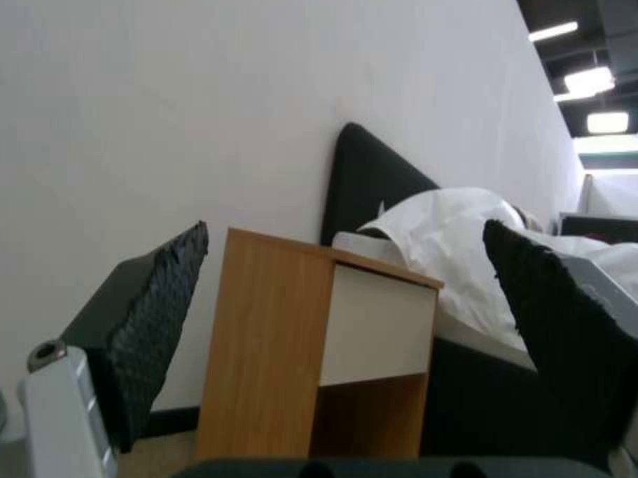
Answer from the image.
- Tell me whether point (516, 99) is closer to the camera than the bed at pixel (467, 236).
- No.
- Tell me whether point (407, 63) is closer to the camera than point (307, 188).
- No.
- Tell me whether point (338, 119) is closer to the camera than point (407, 260).
- No.
- In three-dimensional space, how far apart are point (407, 63) and the bed at pixel (467, 236) in metres?
- 0.855 m.
- Depth estimate for point (28, 248), please. (Unit: metres)
- 0.671 m.
- How far is point (407, 260) from point (32, 222) in metres?
- 0.816 m.
- Are the camera and point (32, 222) separated by more than 0.4 m?
- Yes.
- Compute the norm of the vector from point (516, 99) to point (338, 119). (Unit: metres)
- 1.871 m.
